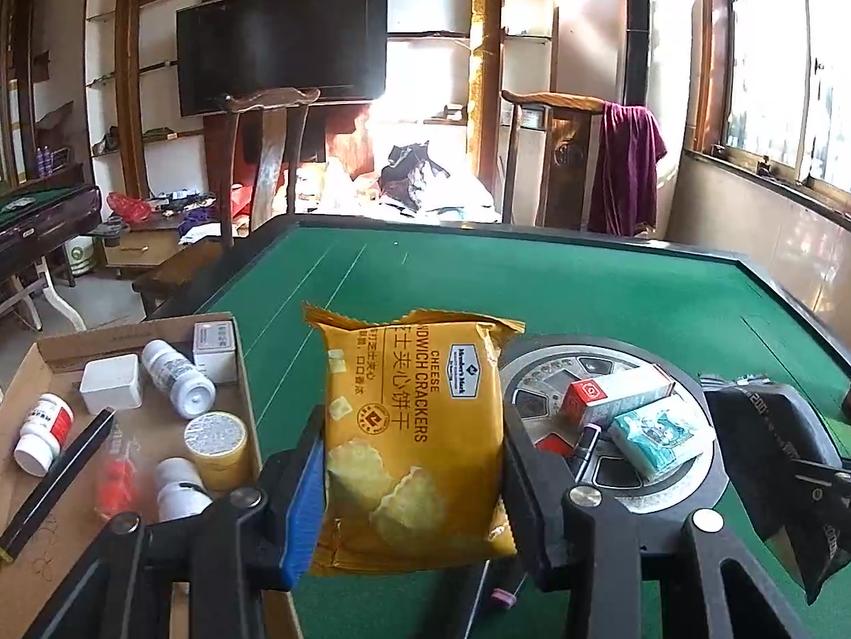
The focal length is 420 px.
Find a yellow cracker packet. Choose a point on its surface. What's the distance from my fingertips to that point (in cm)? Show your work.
Where the fingertips would meet: at (414, 415), depth ≈ 13.1 cm
Yellow cracker packet: at (414, 427), depth ≈ 10.3 cm
Forward = object depth - fingertip depth = 10.3 - 13.1 = -2.8 cm
Right of the fingertips ≈ 0.0 cm
Down from the fingertips ≈ -0.4 cm
Total distance = √(forward² + right² + down²) = √((-2.8)² + 0.0² + (-0.4)²) = 2.8 cm
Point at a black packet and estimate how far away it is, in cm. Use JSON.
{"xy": [766, 424], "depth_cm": 14.2}
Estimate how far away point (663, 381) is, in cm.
29.1
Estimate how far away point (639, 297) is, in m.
0.489
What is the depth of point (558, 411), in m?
0.307
